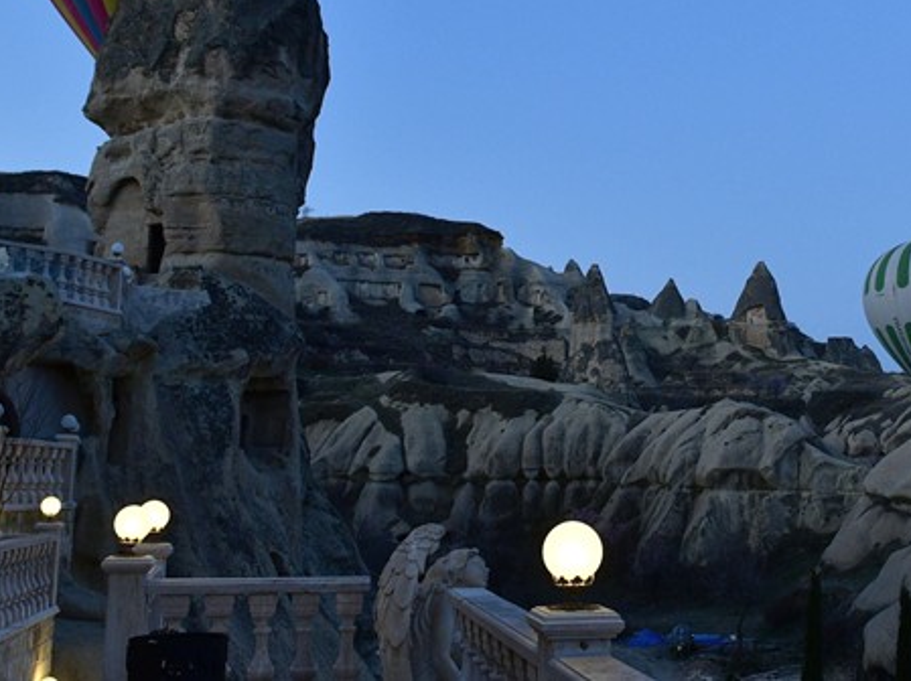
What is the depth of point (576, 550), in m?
5.87
